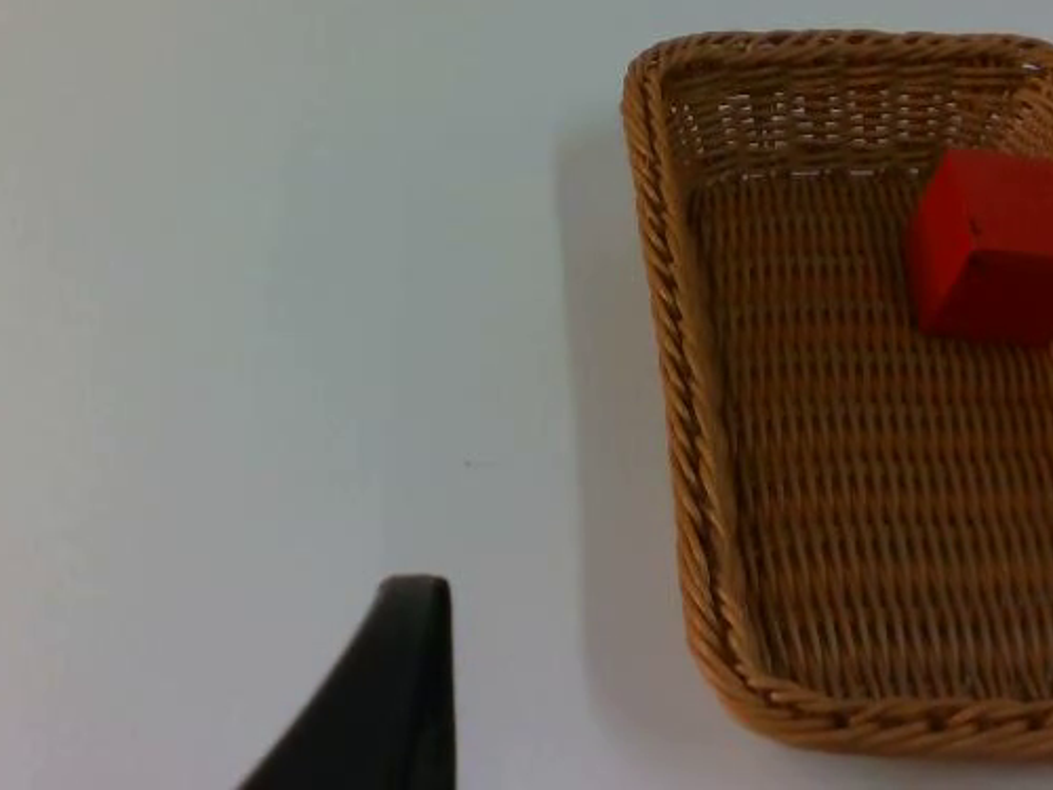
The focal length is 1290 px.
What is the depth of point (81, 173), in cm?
57.1
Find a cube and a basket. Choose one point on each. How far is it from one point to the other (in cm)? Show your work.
Cube: pixel (1005, 245), depth ≈ 45.6 cm
Basket: pixel (883, 392), depth ≈ 47.9 cm
Gap across the image ≈ 6.4 cm
Depth gap = 47.9 - 45.6 = 2.3 cm
Total distance = sqrt(gap across the image^2 + depth gap^2) = sqrt(6.4^2 + 2.3^2) = 6.8 cm
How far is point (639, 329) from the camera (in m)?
0.512
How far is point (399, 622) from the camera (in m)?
0.135
